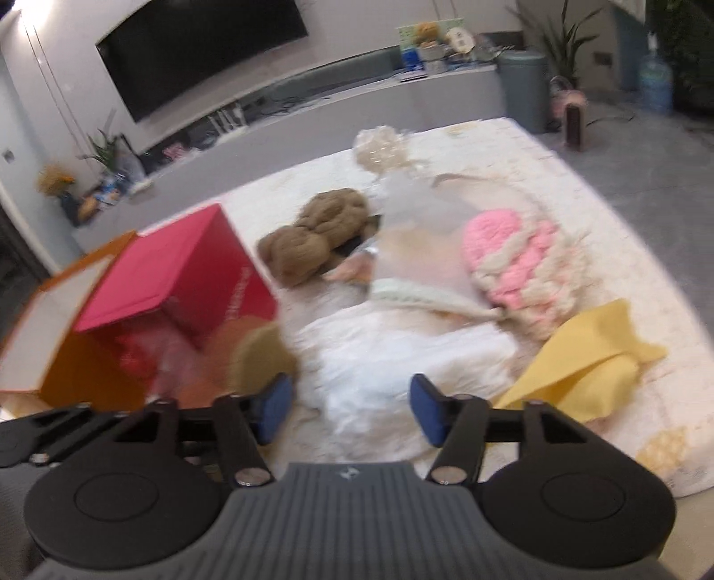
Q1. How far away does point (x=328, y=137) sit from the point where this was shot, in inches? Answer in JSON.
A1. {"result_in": 61.8}

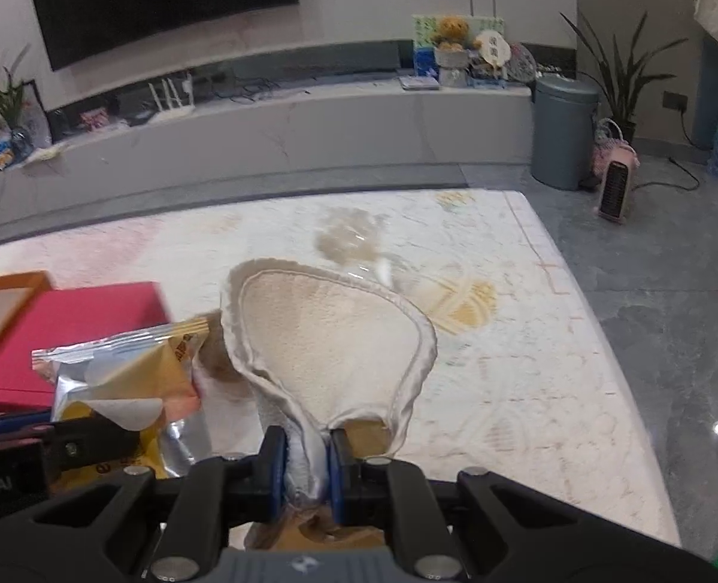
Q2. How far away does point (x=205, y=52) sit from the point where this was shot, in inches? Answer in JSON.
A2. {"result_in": 65.8}

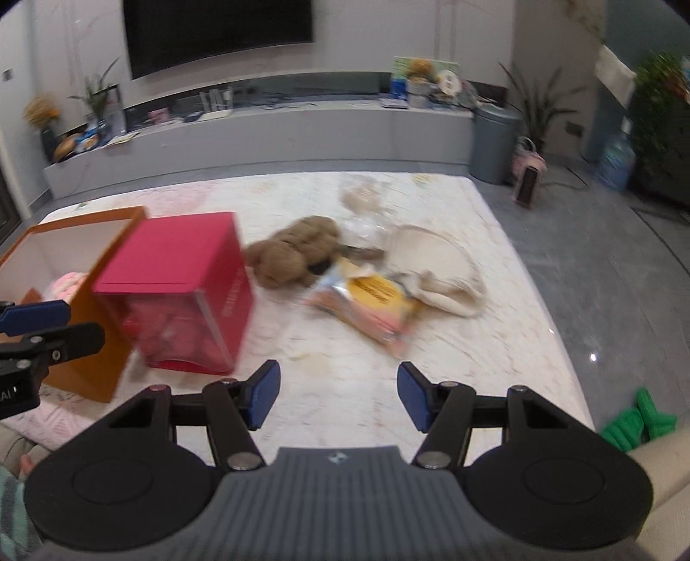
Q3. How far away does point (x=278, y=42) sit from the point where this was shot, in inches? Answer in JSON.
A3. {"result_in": 53.2}

